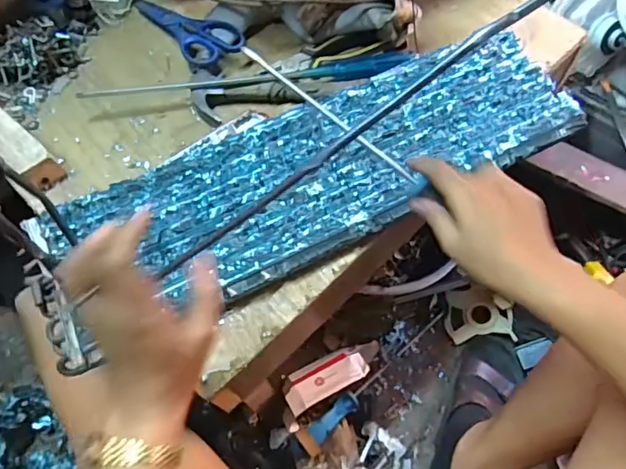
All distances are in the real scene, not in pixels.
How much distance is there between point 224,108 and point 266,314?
25.5cm

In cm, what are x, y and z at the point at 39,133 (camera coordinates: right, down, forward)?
(-31.2, -11.6, 59.5)

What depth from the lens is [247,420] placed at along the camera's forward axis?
2.477 ft

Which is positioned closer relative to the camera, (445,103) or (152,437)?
(152,437)

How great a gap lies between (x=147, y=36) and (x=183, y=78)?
83 mm

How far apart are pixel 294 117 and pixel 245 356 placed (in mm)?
261

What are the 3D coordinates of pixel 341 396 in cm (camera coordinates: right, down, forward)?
(4.2, 23.7, 75.0)

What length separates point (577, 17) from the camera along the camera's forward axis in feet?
2.32

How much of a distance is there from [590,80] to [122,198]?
2.306ft

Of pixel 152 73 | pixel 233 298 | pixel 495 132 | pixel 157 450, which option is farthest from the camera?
pixel 152 73

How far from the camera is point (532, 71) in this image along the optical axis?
593 millimetres

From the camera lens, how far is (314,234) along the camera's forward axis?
0.51 m

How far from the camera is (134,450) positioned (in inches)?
13.27

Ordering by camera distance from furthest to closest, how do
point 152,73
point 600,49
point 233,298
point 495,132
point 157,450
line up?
point 600,49
point 152,73
point 495,132
point 233,298
point 157,450

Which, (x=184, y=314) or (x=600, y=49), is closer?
(x=184, y=314)

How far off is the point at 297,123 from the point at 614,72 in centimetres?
52.5

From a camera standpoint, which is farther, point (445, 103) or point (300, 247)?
point (445, 103)

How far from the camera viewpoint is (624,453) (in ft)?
1.40

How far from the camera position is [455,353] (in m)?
0.80

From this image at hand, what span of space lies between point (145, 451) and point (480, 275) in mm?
270

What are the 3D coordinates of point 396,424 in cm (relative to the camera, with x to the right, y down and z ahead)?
(12.3, 28.0, 75.2)

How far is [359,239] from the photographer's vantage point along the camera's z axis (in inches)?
20.40

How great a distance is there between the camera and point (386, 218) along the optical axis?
0.52 metres
